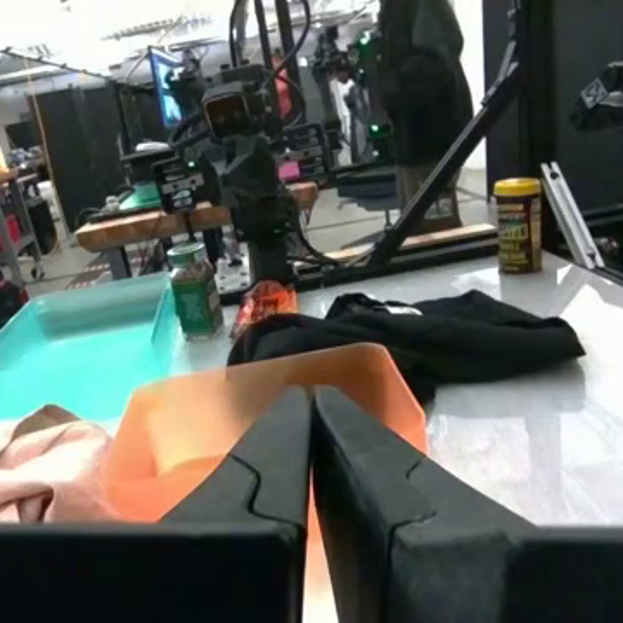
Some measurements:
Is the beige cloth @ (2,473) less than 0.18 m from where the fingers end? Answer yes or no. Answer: No.
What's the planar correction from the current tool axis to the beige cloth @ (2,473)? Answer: Left 0.182 m; down 0.167 m.
